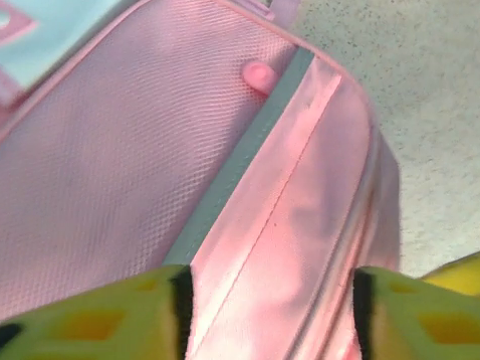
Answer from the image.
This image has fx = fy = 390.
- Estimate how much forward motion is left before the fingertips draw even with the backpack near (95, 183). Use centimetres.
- 7.5 centimetres.
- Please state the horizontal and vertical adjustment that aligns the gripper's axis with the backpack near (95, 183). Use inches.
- 3.0 inches to the left and 0.8 inches down.
